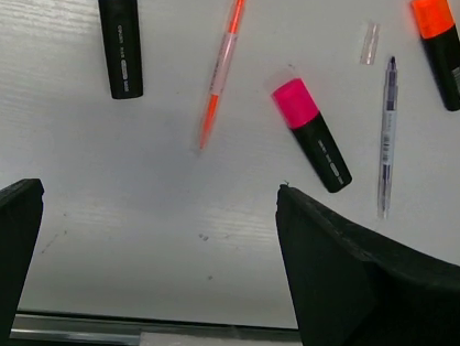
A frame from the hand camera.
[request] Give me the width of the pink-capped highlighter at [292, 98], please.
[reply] 26 millimetres
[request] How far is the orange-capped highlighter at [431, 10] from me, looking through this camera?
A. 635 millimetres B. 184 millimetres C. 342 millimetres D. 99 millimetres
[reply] C.
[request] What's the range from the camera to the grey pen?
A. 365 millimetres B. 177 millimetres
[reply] A.
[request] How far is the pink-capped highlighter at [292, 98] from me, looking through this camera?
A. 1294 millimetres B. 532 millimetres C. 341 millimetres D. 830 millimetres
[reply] C.
